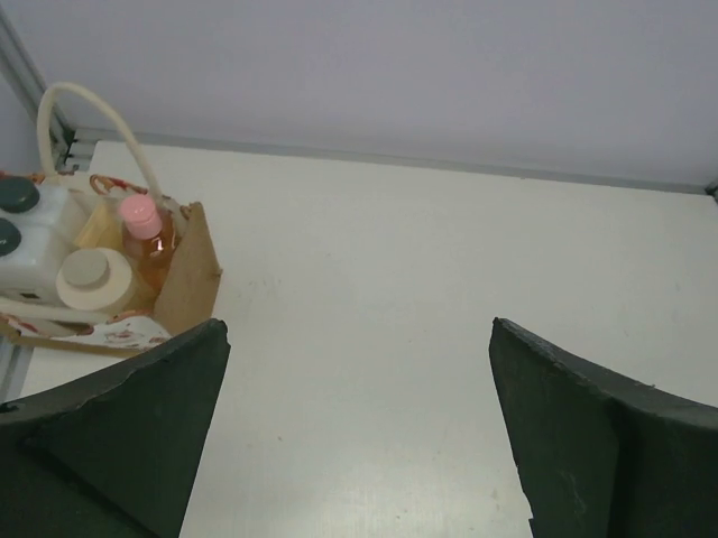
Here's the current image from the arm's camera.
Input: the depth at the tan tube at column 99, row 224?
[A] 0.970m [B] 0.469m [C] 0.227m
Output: B
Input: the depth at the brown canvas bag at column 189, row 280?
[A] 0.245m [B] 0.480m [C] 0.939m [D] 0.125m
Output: B
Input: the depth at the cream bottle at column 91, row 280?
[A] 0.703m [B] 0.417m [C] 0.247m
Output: B
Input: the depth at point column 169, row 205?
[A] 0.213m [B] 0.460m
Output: B
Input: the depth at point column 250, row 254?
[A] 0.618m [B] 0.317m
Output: A
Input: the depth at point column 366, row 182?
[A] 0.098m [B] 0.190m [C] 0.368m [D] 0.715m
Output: D
